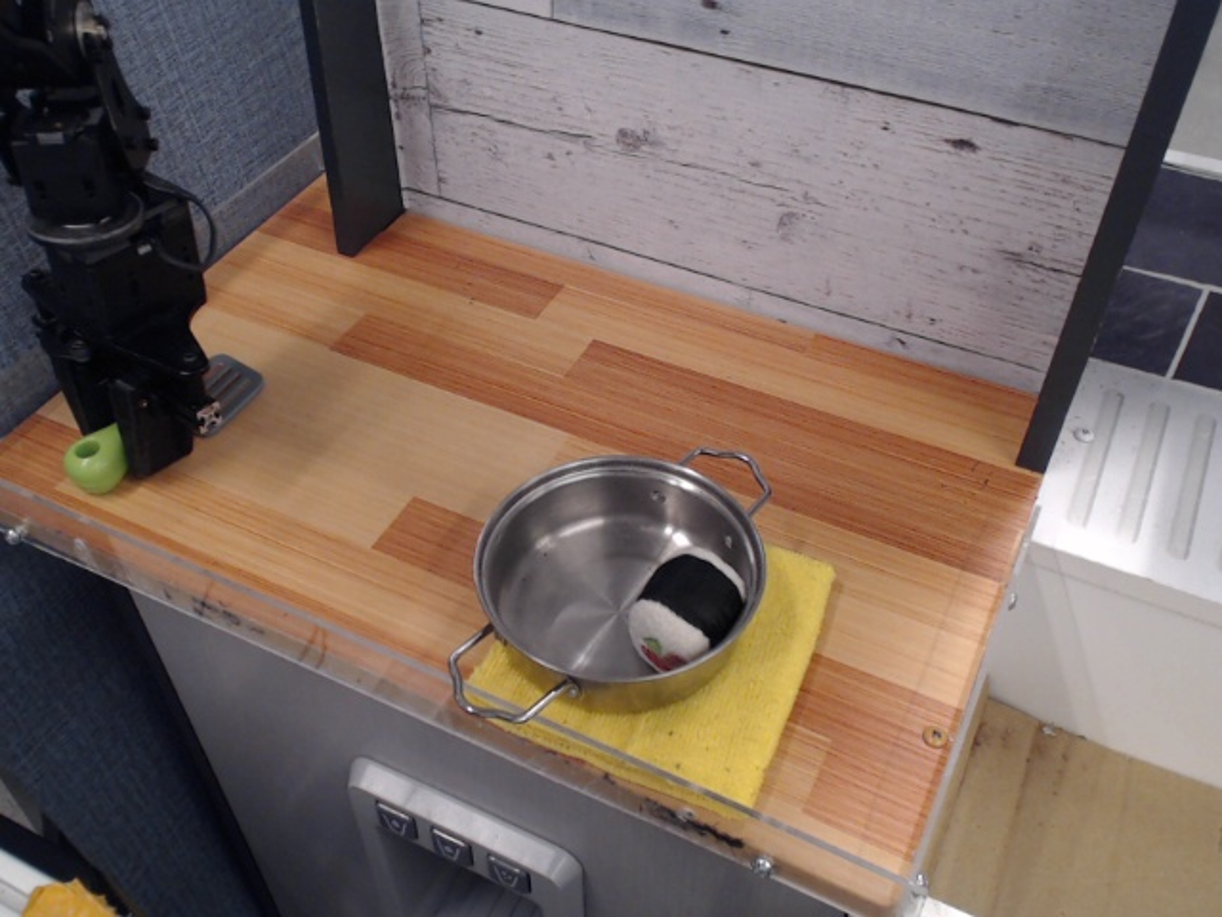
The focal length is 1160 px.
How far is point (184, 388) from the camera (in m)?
0.441
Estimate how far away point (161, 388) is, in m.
0.441
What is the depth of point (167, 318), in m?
0.446
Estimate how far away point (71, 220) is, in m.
0.408
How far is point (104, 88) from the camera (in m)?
0.381
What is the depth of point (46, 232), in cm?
40.3
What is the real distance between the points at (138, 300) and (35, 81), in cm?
9.1
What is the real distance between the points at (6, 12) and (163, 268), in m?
0.127
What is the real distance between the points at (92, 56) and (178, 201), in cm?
7.0
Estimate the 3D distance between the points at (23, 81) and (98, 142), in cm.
3.2
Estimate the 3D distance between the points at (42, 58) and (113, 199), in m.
0.069
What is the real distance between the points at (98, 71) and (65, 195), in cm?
4.8
